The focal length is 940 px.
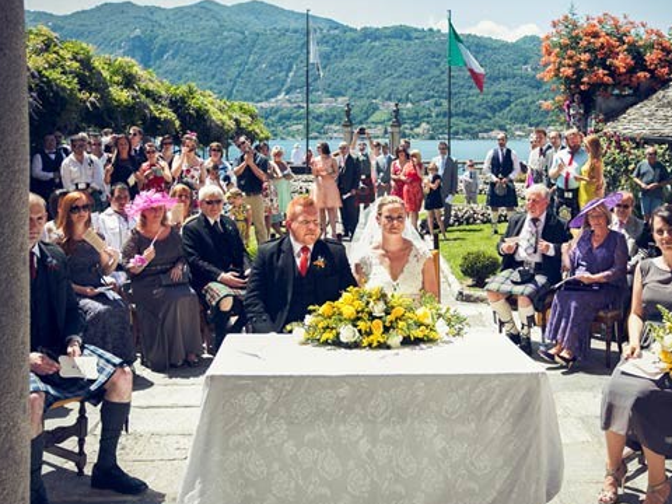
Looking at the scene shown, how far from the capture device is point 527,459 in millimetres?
4536

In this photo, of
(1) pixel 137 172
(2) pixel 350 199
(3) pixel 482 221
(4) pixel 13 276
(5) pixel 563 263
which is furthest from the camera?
(3) pixel 482 221

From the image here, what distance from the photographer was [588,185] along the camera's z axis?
1324 cm

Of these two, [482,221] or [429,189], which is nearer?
[429,189]

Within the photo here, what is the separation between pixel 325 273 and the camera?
273 inches

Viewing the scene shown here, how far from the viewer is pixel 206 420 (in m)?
4.51

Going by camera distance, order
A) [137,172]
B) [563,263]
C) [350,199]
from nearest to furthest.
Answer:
[563,263], [137,172], [350,199]

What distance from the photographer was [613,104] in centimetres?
2189

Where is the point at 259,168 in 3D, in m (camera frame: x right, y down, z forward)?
(-1.37, -1.50, 17.04)

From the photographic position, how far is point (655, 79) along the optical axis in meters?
21.4

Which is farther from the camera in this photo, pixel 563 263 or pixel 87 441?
pixel 563 263

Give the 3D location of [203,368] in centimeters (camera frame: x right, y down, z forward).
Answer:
(-121, 107, 865)

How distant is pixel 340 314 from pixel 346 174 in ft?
44.3

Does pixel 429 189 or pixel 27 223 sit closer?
pixel 27 223

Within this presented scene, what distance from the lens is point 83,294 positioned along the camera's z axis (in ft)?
25.3

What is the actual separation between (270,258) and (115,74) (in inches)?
909

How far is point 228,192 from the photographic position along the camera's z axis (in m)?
13.9

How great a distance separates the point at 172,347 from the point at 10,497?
5335mm

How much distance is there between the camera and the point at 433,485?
4.54m

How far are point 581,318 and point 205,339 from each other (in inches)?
145

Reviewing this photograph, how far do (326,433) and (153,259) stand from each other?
4645 millimetres

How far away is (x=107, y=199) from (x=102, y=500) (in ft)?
34.7

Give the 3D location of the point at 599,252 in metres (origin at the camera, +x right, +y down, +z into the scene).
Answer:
(2.41, 0.01, 8.49)
